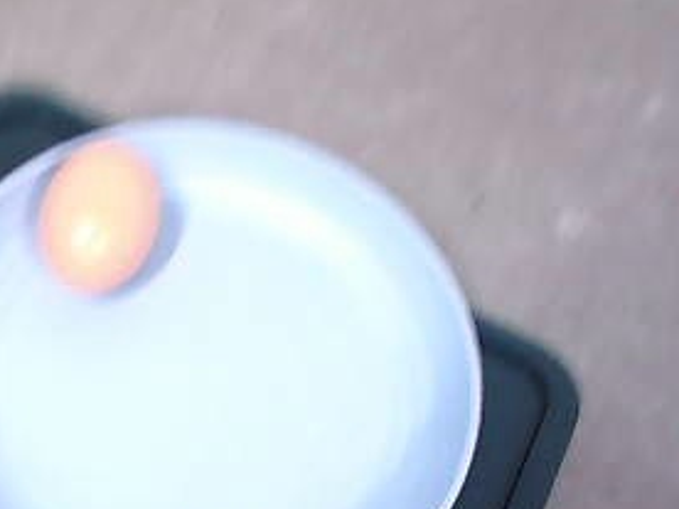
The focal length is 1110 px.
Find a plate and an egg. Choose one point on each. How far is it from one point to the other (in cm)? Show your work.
Plate: pixel (239, 453), depth ≈ 39.6 cm
Egg: pixel (97, 212), depth ≈ 39.5 cm
Gap in the image plane ≈ 10.0 cm
Depth gap = 39.6 - 39.5 = 0.1 cm
Distance = sqrt(gap in the image plane^2 + depth gap^2) = sqrt(10.0^2 + 0.1^2) = 10.0 cm
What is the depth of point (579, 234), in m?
0.476
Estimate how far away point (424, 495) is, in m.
0.374
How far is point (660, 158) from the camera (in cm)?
50.4
